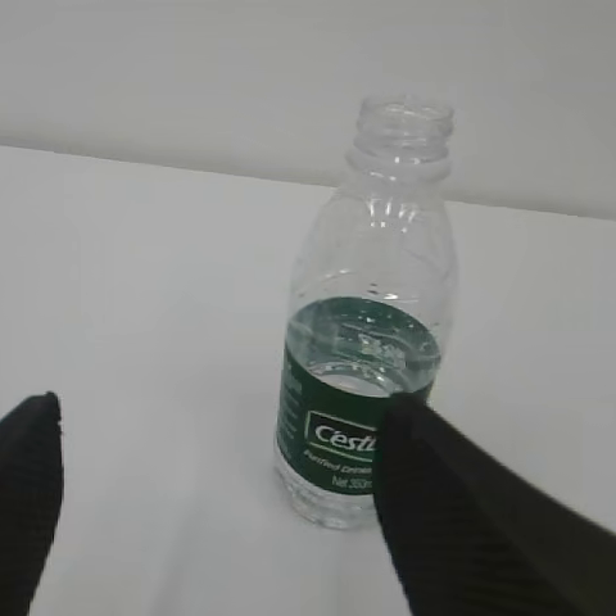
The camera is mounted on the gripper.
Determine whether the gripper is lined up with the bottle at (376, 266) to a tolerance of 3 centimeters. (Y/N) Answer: N
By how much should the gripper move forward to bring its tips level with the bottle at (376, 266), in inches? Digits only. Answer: 3.4
